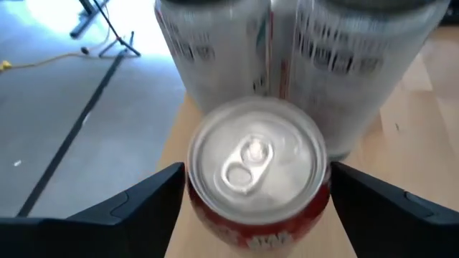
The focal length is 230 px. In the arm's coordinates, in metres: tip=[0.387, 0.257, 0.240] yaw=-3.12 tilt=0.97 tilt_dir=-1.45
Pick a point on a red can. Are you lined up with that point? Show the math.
Red can: at (259, 172)
Spot straight below the gripper: (253, 172)
Offset right in the picture ≈ 0.004 m
Offset up in the picture ≈ -0.012 m
Picture right, in the arm's axes = (cos(yaw), sin(yaw)) = (cos(-3.12), sin(-3.12)) = (-1.000, -0.022)
Picture up, in the arm's axes = (-sin(yaw), cos(yaw)) = (0.022, -1.000)
Move = offset right · picture right + offset up · picture up = 0.004 · (-1.000, -0.022) + (-0.012) · (0.022, -1.000) = (-0.004, 0.012) m
Goal = tip + move = (0.387, 0.257) + (-0.004, 0.012) = (0.383, 0.269) m
Length of the move = √((-0.004)² + 0.012²) = 0.013 m
Lined up (within 0.02 m)? 0.013 < 0.02, so yes
